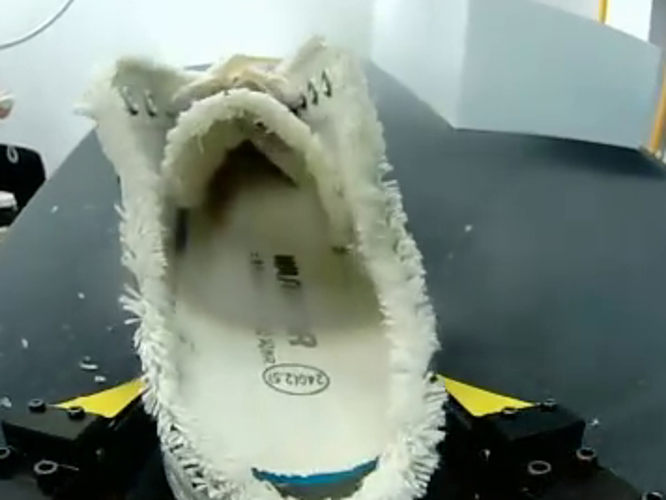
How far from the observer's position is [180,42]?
129.7cm

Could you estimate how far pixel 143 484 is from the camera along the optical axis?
9.5 cm

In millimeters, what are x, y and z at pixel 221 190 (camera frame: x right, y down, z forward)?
(-42, -23, 144)

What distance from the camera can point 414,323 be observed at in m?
0.092

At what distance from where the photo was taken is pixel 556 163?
0.312m

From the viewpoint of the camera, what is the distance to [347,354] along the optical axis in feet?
0.346

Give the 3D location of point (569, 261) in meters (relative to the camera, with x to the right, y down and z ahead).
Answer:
(0.135, 0.007, 0.197)

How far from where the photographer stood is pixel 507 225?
8.76 inches

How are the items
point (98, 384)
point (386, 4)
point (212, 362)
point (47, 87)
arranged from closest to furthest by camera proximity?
point (212, 362), point (98, 384), point (386, 4), point (47, 87)

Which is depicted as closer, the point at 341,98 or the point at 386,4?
the point at 341,98

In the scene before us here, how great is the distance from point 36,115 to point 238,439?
1826 millimetres

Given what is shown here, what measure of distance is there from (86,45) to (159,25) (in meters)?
0.317

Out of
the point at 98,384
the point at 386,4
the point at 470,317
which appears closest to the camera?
the point at 98,384

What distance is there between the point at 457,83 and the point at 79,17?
60.45 inches

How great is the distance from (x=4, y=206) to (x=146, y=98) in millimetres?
1975

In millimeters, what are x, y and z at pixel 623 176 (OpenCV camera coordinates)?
(290, -70, 309)

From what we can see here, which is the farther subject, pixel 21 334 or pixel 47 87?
pixel 47 87

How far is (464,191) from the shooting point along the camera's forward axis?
253 millimetres

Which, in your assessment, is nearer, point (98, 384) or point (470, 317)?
point (98, 384)

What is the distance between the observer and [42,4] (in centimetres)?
100.9

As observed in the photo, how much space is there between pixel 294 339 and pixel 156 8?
5.180ft

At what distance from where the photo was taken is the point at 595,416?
11.8cm

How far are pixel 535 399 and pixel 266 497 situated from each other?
0.357ft
